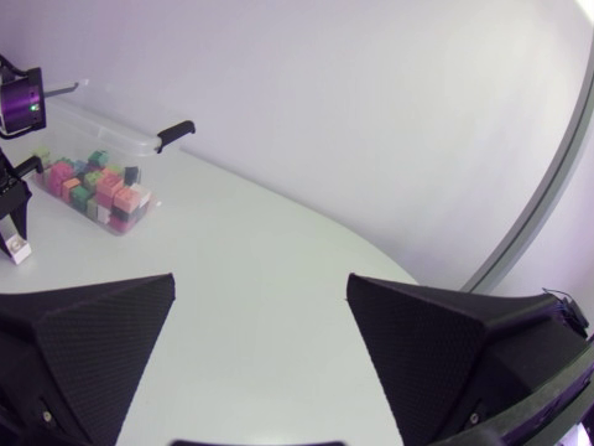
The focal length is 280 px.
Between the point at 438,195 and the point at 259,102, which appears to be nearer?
the point at 259,102

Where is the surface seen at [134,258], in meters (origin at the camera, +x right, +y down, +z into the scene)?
(-0.241, 0.056, 0.368)

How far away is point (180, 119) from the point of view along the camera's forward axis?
1.416 feet

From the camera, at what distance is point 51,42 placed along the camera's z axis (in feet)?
1.711

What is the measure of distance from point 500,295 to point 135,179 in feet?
4.229

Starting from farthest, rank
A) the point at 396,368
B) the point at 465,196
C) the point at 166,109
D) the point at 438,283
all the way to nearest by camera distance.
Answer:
the point at 438,283 → the point at 465,196 → the point at 166,109 → the point at 396,368

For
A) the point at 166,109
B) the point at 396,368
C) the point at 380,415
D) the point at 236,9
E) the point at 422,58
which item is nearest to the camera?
the point at 396,368

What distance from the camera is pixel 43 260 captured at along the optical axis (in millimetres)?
268

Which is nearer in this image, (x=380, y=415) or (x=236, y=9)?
(x=380, y=415)

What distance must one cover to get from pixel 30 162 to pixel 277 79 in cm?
56.8

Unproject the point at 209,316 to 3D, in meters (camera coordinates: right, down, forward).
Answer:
(-0.118, 0.131, 0.363)

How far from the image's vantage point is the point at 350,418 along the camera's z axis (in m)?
0.322

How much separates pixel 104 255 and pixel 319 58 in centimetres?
61.7

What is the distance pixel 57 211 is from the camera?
0.341 meters

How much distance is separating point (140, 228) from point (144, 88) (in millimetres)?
469

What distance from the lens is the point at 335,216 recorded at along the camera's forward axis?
2.652 feet

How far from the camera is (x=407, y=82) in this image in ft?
1.993

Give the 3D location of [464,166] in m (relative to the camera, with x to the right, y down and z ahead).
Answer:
(0.493, -0.154, 0.705)

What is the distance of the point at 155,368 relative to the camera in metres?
0.262

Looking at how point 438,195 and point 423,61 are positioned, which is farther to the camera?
point 438,195

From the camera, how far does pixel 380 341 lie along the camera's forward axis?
81mm

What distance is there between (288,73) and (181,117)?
318mm

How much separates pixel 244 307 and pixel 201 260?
107 mm
